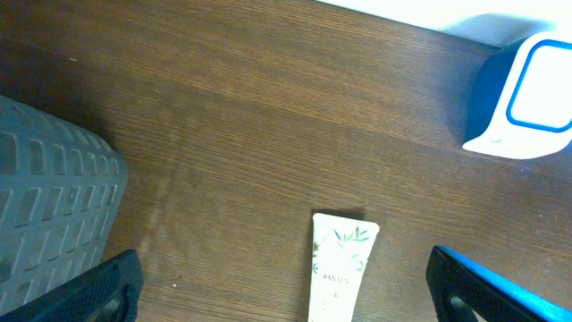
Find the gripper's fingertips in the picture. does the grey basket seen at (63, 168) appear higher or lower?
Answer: Higher.
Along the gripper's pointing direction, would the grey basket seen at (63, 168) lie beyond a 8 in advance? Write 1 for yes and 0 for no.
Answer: 0
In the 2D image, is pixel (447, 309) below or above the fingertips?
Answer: Below.
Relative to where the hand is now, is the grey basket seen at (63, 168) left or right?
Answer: Left.
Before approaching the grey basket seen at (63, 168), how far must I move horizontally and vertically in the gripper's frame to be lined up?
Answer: Left by 6.6 in, down by 1.1 in.
